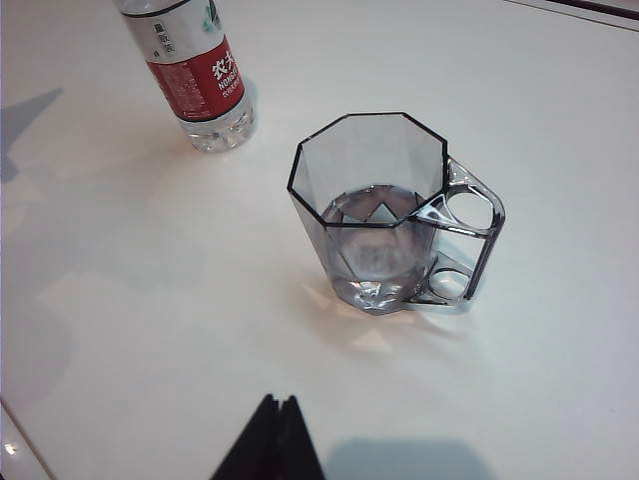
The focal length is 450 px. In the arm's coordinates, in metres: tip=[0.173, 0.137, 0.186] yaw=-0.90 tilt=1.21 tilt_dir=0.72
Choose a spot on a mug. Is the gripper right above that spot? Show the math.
Mug: pixel (375, 179)
Going straight down, the gripper lands: below the image
Error right in the image ≈ 0.023 m
Error up in the image ≈ 0.168 m
Image right, in the arm's axes = (cos(yaw), sin(yaw)) = (cos(-0.90), sin(-0.90)) = (0.622, -0.783)
Image up, in the arm's axes = (-sin(yaw), cos(yaw)) = (0.783, 0.622)
Move = error right · image right + error up · image up = 0.023 · (0.622, -0.783) + 0.168 · (0.783, 0.622) = (0.146, 0.086) m
New position = tip + move = (0.173, 0.137) + (0.146, 0.086) = (0.319, 0.223) m
Length of the move = √(0.146² + 0.086²) = 0.169 m
Lined up (within 0.02 m)? 0.169 ≥ 0.02, so no
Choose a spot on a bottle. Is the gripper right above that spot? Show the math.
Bottle: pixel (178, 34)
Going straight down, the gripper lands: below the image
Error right in the image ≈ -0.103 m
Error up in the image ≈ 0.264 m
Image right, in the arm's axes = (cos(yaw), sin(yaw)) = (cos(-0.90), sin(-0.90)) = (0.622, -0.783)
Image up, in the arm's axes = (-sin(yaw), cos(yaw)) = (0.783, 0.622)
Move = error right · image right + error up · image up = -0.103 · (0.622, -0.783) + 0.264 · (0.783, 0.622) = (0.143, 0.245) m
New position = tip + move = (0.173, 0.137) + (0.143, 0.245) = (0.316, 0.382) m
Length of the move = √(0.143² + 0.245²) = 0.284 m
Lined up (within 0.02 m)? 0.284 ≥ 0.02, so no
